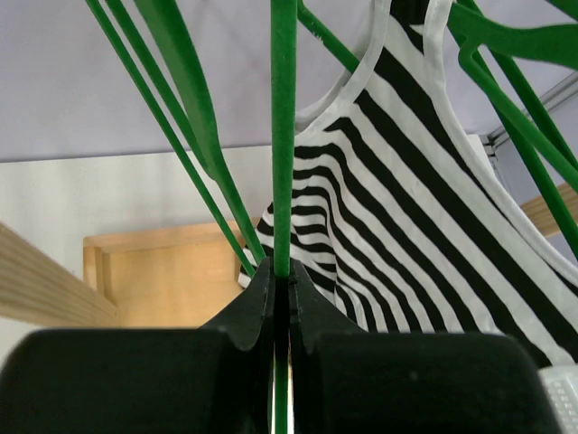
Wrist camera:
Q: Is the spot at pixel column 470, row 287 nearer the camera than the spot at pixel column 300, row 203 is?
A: Yes.
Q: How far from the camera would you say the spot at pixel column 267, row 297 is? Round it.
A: That's 10 centimetres.
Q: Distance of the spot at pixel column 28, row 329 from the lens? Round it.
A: Looks like 46 centimetres.
